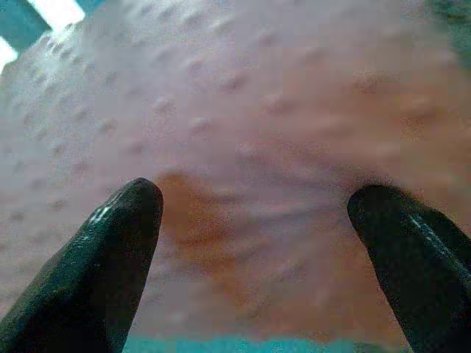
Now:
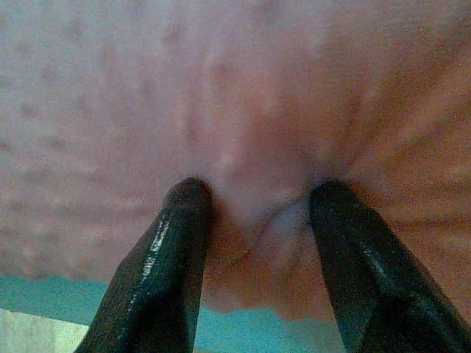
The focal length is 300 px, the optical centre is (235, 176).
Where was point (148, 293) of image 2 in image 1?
on the gripper
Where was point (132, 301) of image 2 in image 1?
on the gripper
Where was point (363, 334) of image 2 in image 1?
on the gripper
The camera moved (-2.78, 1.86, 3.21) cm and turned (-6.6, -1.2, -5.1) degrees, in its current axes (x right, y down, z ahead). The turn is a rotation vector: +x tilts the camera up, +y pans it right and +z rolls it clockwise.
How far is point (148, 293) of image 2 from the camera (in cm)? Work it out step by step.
Same point in image 1: it moves with the camera, so can't triangulate
Estimated depth ≈ 5.8 cm
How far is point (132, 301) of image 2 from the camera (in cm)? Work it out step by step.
Same point in image 1: it moves with the camera, so can't triangulate
Estimated depth ≈ 5.8 cm
